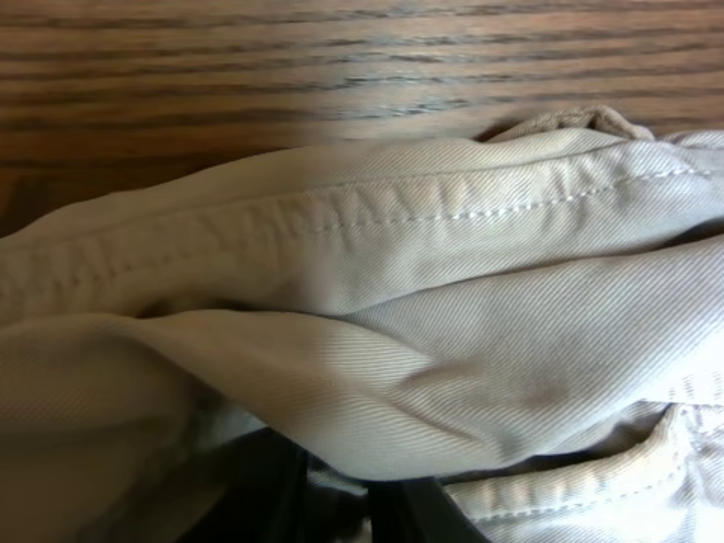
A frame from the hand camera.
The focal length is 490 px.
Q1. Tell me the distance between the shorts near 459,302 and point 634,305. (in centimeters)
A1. 3.1

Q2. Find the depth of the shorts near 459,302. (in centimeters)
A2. 8.6

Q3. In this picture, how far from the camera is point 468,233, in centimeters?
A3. 8.5

